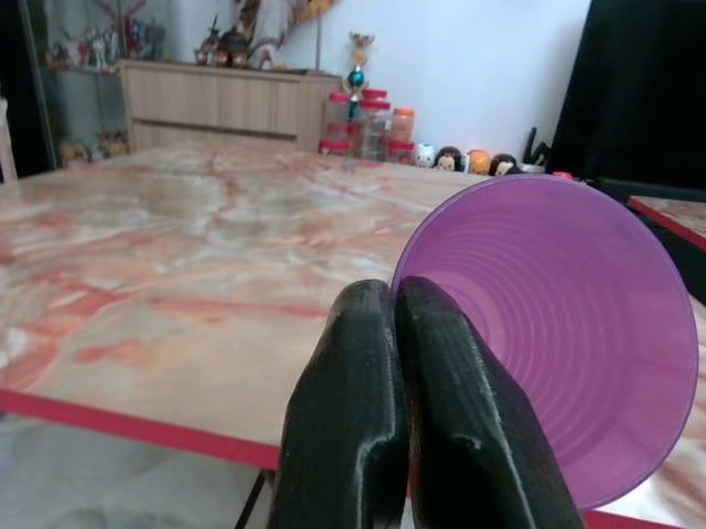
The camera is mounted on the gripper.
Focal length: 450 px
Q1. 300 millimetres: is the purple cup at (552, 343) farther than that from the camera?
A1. no

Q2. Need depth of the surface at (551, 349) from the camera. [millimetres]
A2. Somewhere near 135 millimetres.

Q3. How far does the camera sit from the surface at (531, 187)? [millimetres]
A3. Roughly 105 millimetres from the viewpoint.

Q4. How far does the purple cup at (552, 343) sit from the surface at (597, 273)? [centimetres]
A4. It comes to 2.7 centimetres.

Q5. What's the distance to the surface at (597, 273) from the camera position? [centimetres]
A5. Its depth is about 12.0 centimetres.

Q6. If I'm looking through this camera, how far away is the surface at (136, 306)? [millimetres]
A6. Approximately 355 millimetres.

